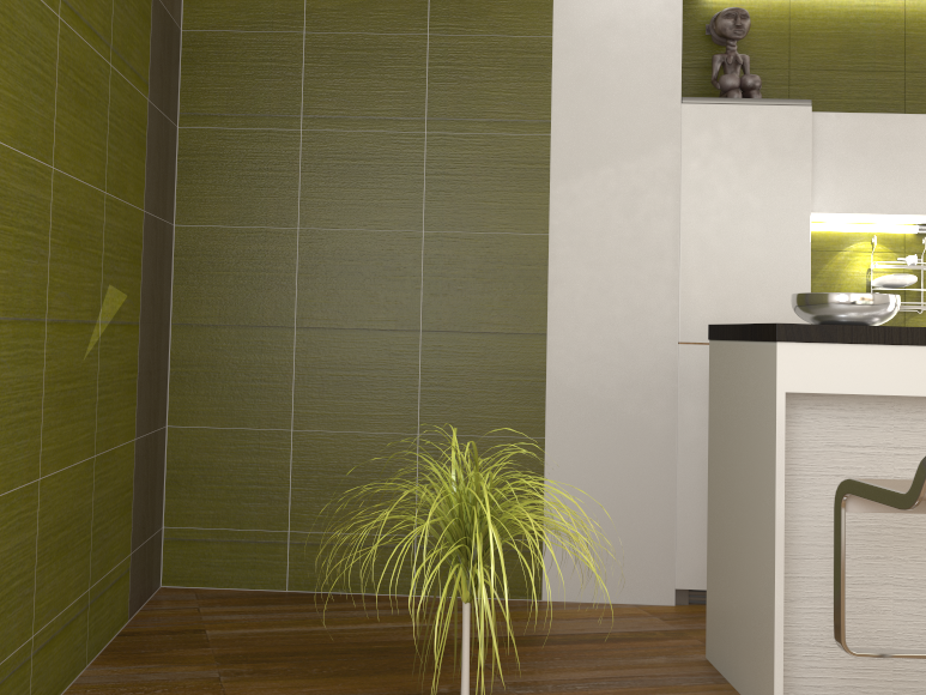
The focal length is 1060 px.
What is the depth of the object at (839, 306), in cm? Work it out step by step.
Endpoints: (792, 308), (899, 309)
Actual size ≈ 33.7 cm
Size in pixels = √((899 − 792)² + (309 − 308)²) = 107 px
Distance = focal length × actual size ÷ size in pixels = 1060 × 33.7 ÷ 107 = 333.9 cm
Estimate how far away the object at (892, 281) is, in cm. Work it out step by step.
Endpoints: (871, 283), (918, 280)
Actual size ≈ 20.7 cm
Size in pixels = √((918 − 871)² + (283 − 280)²) = 47 px
Distance = focal length × actual size ÷ size in pixels = 1060 × 20.7 ÷ 47 = 466.9 cm
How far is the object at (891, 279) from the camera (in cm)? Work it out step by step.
Endpoints: (872, 280), (917, 280)
Actual size ≈ 20.4 cm
Size in pixels = 917 − 872 = 45 px
Distance = focal length × actual size ÷ size in pixels = 1060 × 20.4 ÷ 45 = 480.5 cm
